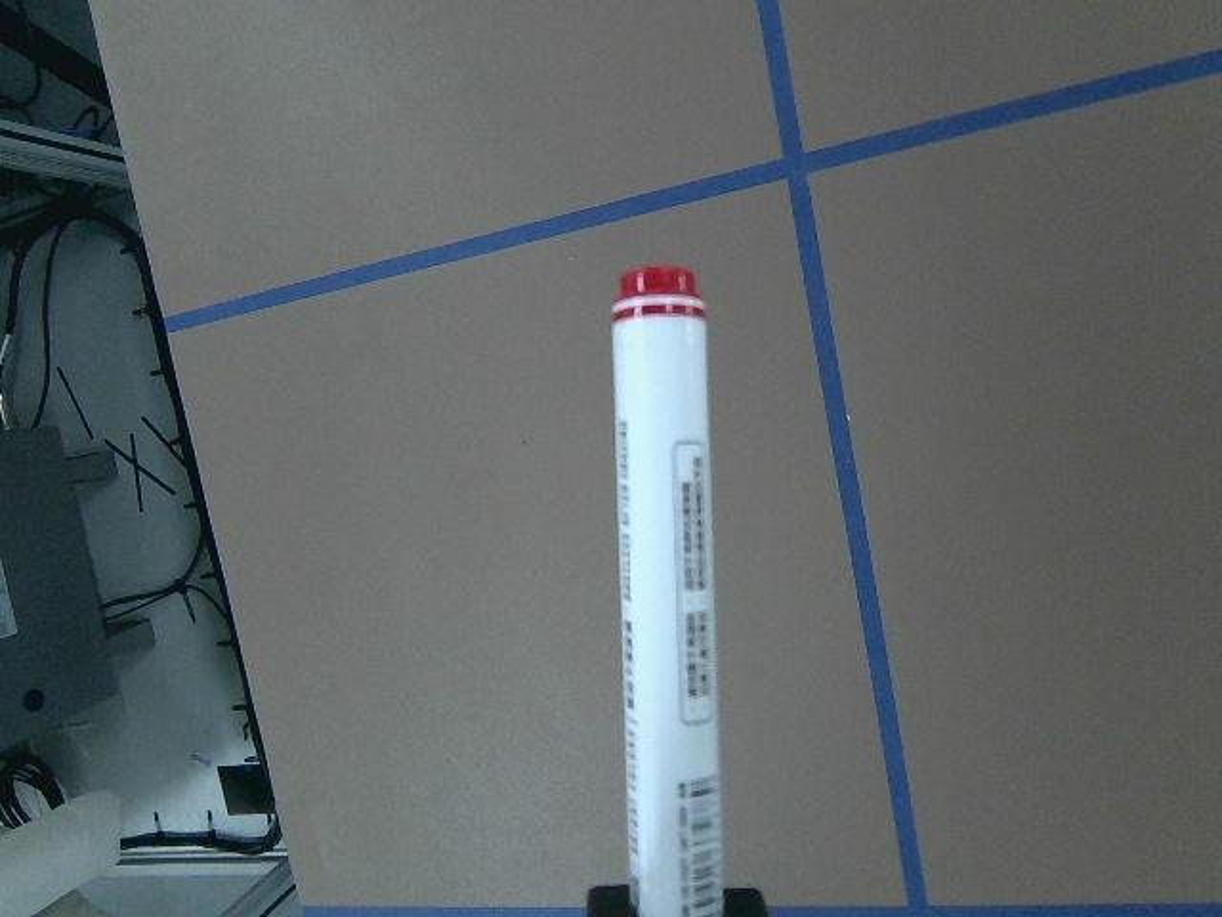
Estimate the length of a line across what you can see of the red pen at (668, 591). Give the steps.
True size ≈ 1.4 cm
Endpoints: (621, 593), (713, 590)
Size in the image = √((713 − 621)² + (593 − 590)²) = 92 px
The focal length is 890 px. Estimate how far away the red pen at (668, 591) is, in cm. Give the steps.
Depth = focal length × true size / size in the image = 890 × 1.4 / 92 = 13.5 cm
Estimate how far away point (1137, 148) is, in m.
0.40
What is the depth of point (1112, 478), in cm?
42.3
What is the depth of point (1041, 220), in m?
0.41
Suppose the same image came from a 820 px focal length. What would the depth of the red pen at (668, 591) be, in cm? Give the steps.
Depth = focal length × true size / size in the image = 820 × 1.4 / 92 = 12.5 cm
